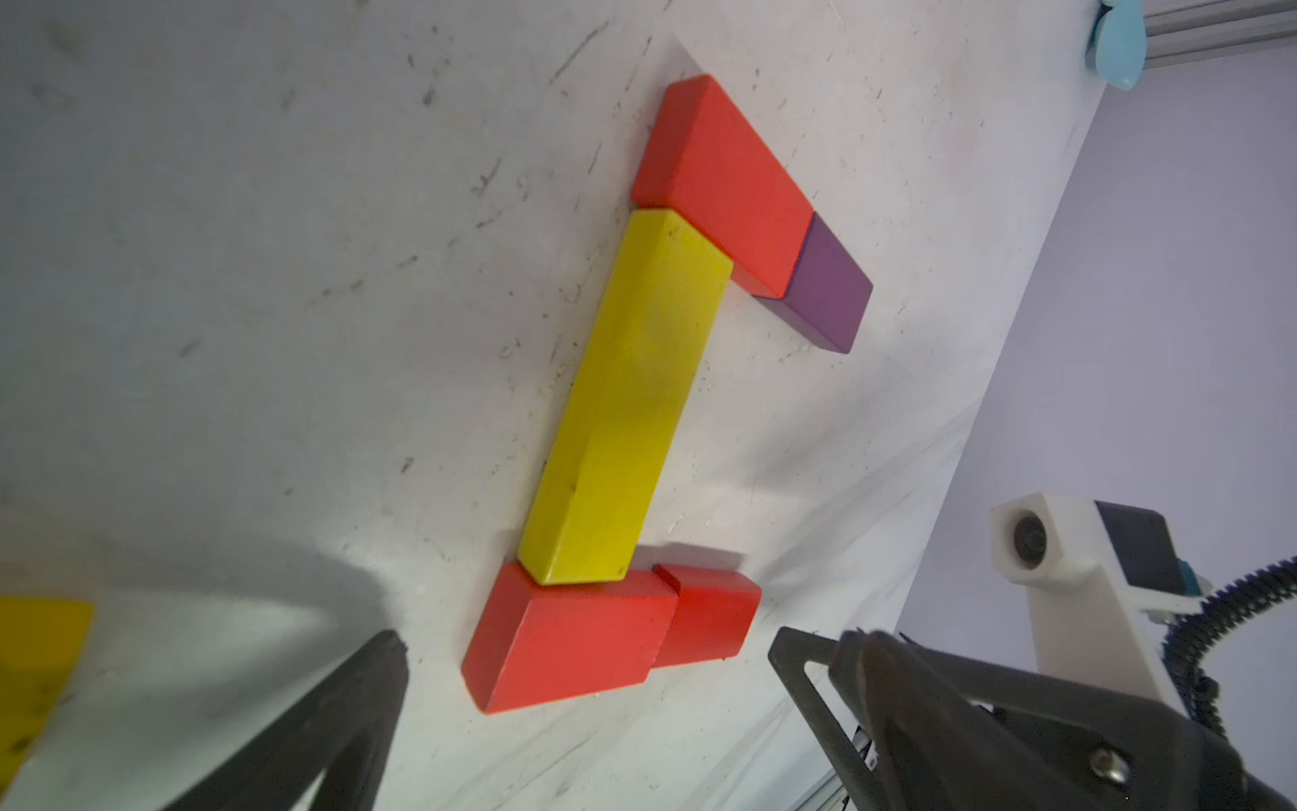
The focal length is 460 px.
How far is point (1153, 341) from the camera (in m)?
0.407
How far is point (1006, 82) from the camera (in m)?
0.259
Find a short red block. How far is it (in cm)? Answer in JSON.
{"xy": [718, 595], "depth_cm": 16.8}
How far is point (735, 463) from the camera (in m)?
0.180
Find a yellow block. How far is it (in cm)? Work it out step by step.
Location: (669, 280)
Edges: (563, 583), (688, 223)
Span in the image = √((688 − 563)² + (583 − 223)²) = 381 px
Actual span ≈ 8.8 cm
Depth = focal length × actual span ÷ span in the image = 460 × 8.8 ÷ 381 = 10.6 cm
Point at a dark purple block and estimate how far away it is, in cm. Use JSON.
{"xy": [821, 305], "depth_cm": 16.2}
